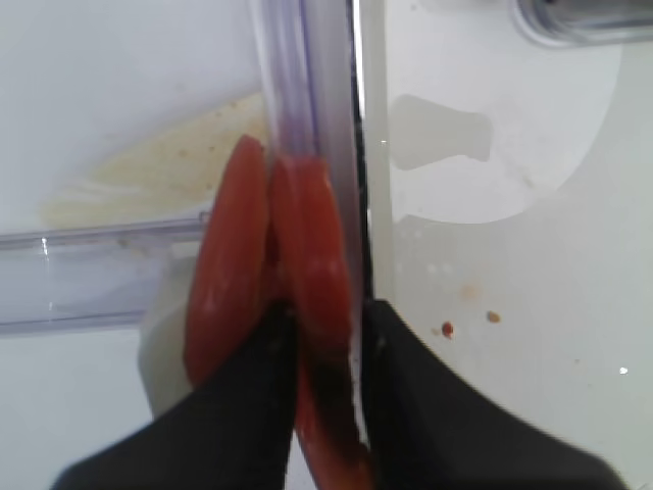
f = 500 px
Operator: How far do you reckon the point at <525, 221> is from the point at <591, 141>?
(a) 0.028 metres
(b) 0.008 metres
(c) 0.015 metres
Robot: a
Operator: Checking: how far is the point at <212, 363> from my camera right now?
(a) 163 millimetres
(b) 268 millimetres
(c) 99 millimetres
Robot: c
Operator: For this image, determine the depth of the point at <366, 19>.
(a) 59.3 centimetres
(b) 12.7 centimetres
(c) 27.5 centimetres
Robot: b
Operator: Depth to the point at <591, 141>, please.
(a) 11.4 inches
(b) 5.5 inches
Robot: b
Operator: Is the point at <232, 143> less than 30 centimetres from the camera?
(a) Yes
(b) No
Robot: a
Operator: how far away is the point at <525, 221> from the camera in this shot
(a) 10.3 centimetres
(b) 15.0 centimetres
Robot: b
